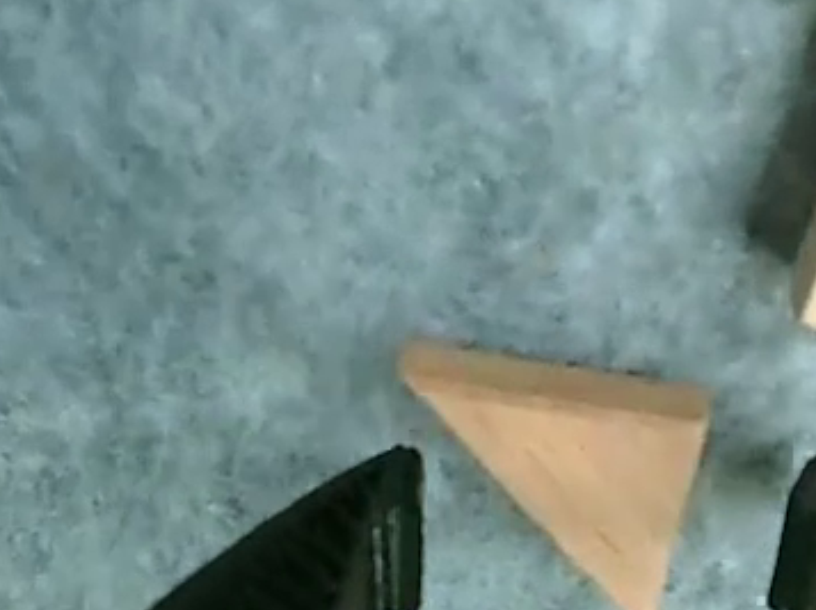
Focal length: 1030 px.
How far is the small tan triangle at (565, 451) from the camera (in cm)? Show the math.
Actual size ≈ 2.1 cm
Opposite edges: (515, 500), (644, 377)
Size in the image = √((644 − 515)² + (500 − 377)²) = 178 px
Depth = focal length × actual size ÷ size in the image = 1030 × 2.1 ÷ 178 = 12.2 cm
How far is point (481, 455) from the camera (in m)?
0.120
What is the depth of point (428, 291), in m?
0.118
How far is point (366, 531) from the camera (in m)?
0.107
